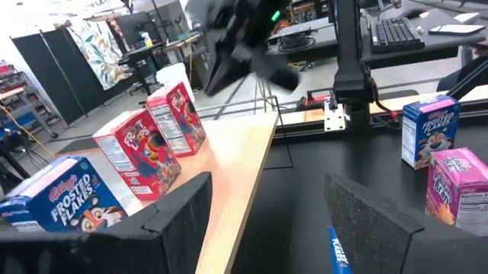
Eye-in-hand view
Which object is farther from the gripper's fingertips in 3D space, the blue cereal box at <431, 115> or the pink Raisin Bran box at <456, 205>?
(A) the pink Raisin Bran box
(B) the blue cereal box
B
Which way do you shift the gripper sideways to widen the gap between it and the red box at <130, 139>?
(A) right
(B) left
A
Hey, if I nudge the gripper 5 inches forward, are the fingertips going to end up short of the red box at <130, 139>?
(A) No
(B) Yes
B
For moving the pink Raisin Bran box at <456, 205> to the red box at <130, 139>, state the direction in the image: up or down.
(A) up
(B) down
A
